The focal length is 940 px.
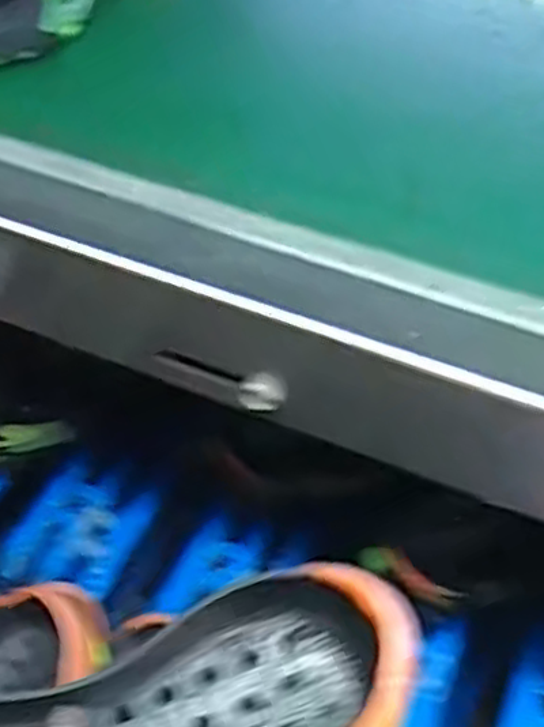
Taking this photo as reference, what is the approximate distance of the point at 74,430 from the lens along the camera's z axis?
0.798 metres

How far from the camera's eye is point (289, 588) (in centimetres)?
33.5

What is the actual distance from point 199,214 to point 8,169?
10.4cm

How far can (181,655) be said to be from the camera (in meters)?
0.332

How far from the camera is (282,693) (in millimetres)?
328

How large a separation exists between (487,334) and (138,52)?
0.313m

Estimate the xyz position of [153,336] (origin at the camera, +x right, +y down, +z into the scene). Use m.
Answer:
(-0.058, -0.012, 0.448)

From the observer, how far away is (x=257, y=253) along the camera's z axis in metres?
0.412

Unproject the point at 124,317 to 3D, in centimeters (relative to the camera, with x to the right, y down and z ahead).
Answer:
(-7.1, -2.1, 44.6)

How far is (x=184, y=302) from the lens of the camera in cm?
42.2

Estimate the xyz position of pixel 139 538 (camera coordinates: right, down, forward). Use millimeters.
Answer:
(-116, 152, 797)

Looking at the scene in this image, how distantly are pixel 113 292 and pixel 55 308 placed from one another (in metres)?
0.050

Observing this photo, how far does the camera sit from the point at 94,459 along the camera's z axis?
81.1cm

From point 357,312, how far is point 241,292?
0.050m

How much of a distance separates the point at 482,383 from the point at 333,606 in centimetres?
10.8

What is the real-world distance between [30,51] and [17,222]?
0.433 ft

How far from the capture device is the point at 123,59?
577 millimetres

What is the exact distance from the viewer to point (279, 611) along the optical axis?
33.5cm
